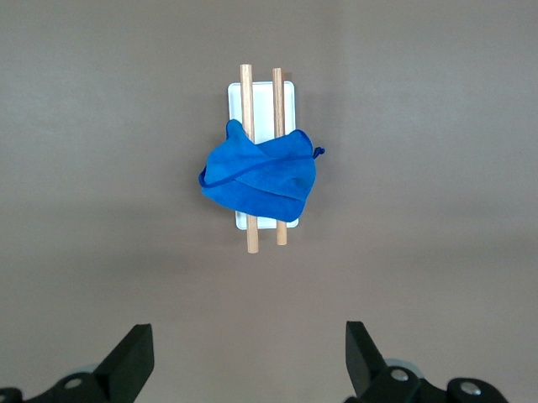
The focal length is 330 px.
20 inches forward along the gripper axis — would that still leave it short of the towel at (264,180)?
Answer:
Nope
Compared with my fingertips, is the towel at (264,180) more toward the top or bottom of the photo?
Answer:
Top
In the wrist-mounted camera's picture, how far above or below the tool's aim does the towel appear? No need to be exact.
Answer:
Up: 3 inches
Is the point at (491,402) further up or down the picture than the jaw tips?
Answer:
Down
